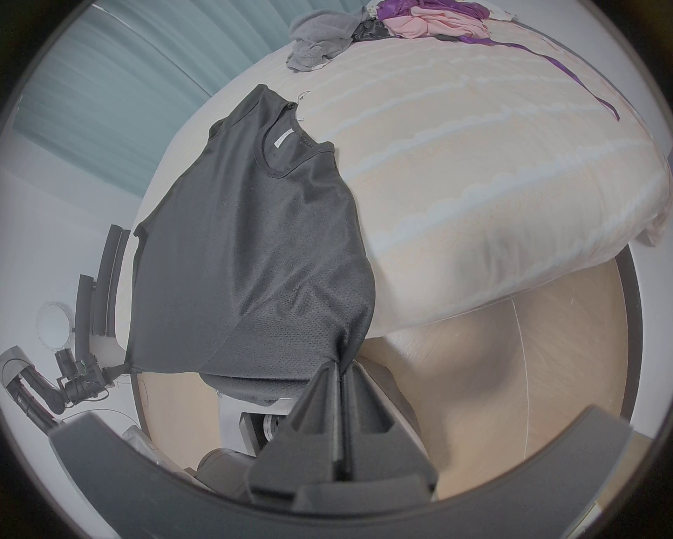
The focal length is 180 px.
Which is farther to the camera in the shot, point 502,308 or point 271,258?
point 502,308

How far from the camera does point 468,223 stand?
0.11m

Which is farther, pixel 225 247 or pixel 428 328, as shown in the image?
pixel 428 328

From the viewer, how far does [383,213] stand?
13.3cm

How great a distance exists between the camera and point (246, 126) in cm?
24.2

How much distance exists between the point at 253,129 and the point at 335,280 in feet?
0.94

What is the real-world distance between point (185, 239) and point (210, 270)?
0.10 metres

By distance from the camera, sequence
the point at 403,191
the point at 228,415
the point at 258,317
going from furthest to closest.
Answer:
the point at 228,415 → the point at 258,317 → the point at 403,191

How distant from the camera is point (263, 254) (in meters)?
0.17

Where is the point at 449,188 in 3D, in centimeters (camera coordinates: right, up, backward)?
(8.5, 6.1, -11.6)

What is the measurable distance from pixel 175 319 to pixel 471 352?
2.168 feet

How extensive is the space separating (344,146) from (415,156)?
2.94 inches

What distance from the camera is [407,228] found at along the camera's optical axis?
12.4 cm

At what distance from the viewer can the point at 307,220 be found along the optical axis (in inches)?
6.14

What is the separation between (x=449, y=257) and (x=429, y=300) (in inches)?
1.27

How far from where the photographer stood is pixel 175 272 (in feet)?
0.76

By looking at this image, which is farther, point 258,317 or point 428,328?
point 428,328

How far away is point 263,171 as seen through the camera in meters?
0.20

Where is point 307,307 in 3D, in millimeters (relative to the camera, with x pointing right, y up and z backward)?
(-20, -27, -128)

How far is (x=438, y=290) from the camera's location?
0.12 metres

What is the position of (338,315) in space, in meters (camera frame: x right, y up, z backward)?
(0.001, -0.029, -0.112)

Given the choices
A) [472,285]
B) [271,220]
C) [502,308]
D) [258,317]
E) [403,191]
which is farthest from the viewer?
[502,308]

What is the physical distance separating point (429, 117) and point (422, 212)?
116mm
